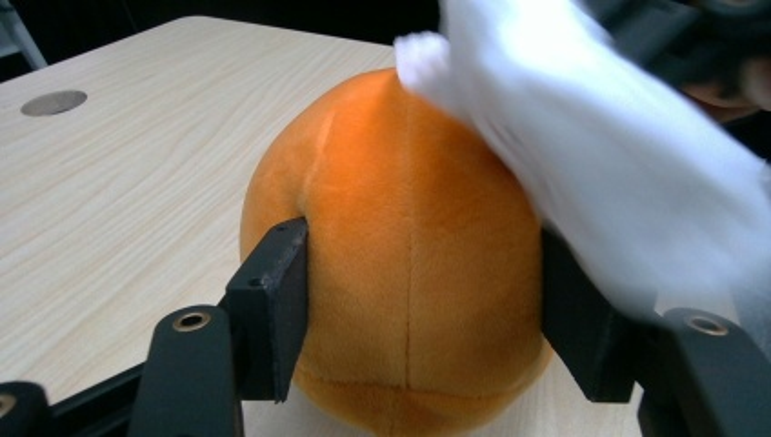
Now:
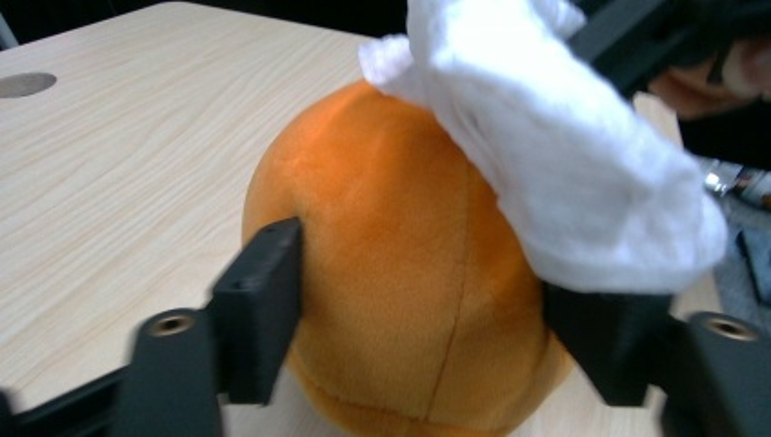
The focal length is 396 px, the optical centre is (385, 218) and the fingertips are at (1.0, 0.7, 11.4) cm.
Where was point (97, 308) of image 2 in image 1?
[134, 312]
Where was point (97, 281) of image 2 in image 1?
[133, 287]
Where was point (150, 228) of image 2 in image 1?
[179, 236]
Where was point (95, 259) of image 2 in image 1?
[130, 266]
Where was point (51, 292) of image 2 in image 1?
[93, 297]
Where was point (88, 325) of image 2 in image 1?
[127, 328]
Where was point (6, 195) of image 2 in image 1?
[47, 207]
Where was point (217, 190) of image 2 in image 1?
[240, 199]
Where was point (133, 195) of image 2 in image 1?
[162, 206]
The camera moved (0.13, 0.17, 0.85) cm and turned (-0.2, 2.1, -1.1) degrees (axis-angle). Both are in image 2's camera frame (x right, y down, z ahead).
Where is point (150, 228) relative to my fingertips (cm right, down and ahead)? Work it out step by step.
In image 1: (179, 236)
Lens distortion: small, but the shift is too small to rely on once the turn is undone
Estimated depth ≈ 21.6 cm
Right of the camera = (x − centre x) × depth / focal length = (150 − 385) × 21.6 / 396 = -12.8 cm
Down from the camera = (y − centre y) × depth / focal length = (228 − 218) × 21.6 / 396 = 0.5 cm
From the fingertips = (right, down, depth) − fingertips = (-12.8, 0.5, 21.6) − (1.0, 0.7, 11.4) = (-13.8, -0.2, 10.2) cm
Would the fingertips close on that exact spot? no
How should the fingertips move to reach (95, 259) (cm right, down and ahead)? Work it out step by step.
In image 1: (130, 266)
Lens distortion: small, but the shift is too small to rely on once the turn is undone
Estimated depth ≈ 19.9 cm
Right of the camera = (x − centre x) × depth / focal length = (95 − 385) × 19.9 / 396 = -14.6 cm
Down from the camera = (y − centre y) × depth / focal length = (259 − 218) × 19.9 / 396 = 2.1 cm
From the fingertips = (right, down, depth) − fingertips = (-14.6, 2.1, 19.9) − (1.0, 0.7, 11.4) = (-15.6, 1.4, 8.5) cm
Would the fingertips close on that exact spot? no
